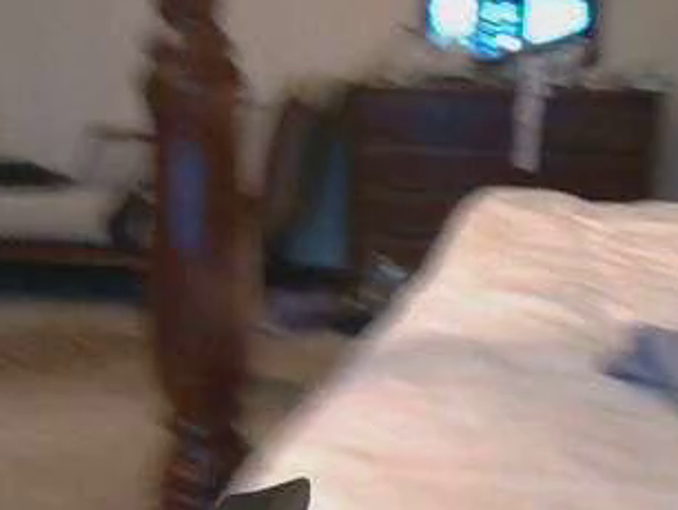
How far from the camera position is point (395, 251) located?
131.64 inches

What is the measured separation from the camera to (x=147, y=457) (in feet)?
6.72

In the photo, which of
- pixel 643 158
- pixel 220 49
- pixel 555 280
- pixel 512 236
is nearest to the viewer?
pixel 220 49

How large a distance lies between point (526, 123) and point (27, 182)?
217.7 cm

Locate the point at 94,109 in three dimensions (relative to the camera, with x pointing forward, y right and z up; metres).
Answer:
(4.010, -1.044, 0.625)

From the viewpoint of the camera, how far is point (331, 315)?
10.605 feet

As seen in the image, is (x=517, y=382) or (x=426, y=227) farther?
(x=426, y=227)

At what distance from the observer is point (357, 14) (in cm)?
369.4

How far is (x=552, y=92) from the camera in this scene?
310.3 centimetres

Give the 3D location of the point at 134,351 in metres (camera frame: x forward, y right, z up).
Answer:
(2.899, -0.643, -0.311)

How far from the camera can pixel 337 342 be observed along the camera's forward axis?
9.884ft

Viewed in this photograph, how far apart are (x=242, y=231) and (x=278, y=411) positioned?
160.4 centimetres

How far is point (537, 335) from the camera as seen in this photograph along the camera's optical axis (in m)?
0.70

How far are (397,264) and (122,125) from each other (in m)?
1.45

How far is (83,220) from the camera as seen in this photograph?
3292 mm

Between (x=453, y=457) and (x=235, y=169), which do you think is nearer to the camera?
(x=453, y=457)

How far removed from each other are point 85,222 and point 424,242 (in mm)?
1222

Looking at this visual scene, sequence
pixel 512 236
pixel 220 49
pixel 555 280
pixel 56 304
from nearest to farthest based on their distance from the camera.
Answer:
pixel 220 49 < pixel 555 280 < pixel 512 236 < pixel 56 304

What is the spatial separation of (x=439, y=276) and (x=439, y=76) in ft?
7.71

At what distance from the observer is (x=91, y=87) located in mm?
3997

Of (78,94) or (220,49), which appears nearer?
(220,49)

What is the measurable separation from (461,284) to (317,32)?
9.830 feet

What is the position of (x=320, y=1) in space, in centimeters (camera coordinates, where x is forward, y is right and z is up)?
(372.1, -6.7, 105.0)
